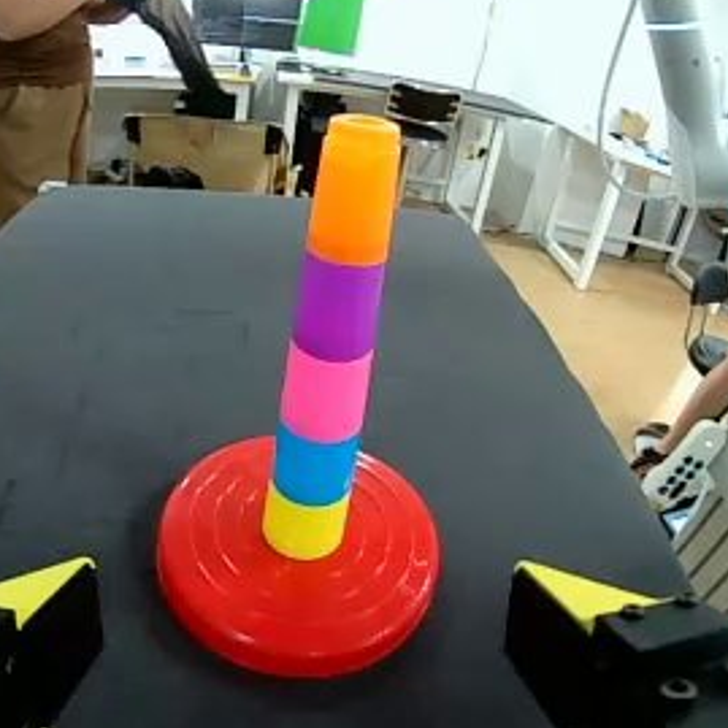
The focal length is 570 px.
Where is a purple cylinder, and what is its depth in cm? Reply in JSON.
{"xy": [339, 293], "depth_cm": 22.8}
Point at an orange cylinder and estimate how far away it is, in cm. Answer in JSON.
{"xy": [364, 147], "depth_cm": 20.3}
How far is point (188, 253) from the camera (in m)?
0.68
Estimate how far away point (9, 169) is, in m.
1.20
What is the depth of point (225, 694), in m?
0.26
